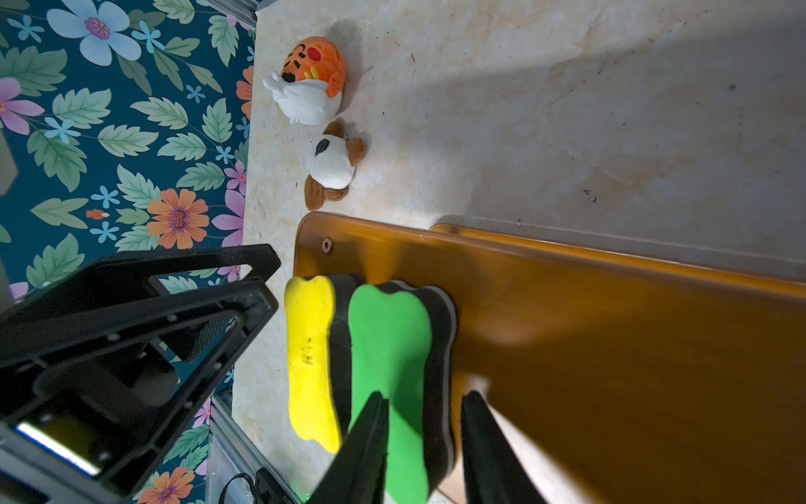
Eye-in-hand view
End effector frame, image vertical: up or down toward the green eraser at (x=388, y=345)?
up
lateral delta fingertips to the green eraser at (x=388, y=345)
left by 1.0 cm
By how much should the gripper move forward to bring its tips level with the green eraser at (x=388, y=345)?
1.3 cm
